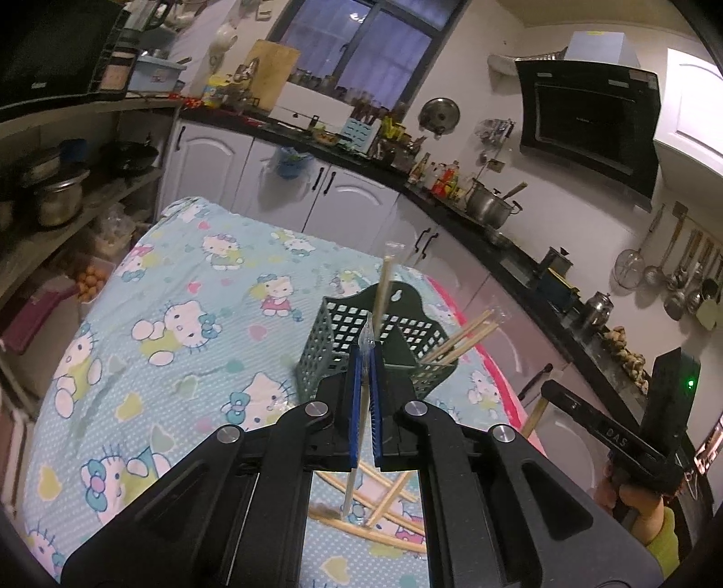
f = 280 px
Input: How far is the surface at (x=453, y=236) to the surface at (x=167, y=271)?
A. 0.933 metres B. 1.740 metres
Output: A
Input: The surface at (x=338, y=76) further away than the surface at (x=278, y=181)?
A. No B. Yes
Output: B
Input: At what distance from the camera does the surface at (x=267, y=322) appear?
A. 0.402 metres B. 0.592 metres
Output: A
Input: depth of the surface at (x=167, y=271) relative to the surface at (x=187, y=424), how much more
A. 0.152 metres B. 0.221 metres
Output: A
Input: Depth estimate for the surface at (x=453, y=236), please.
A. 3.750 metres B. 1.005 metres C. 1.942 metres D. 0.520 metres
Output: B
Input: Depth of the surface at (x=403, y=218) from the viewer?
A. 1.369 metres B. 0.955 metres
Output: A
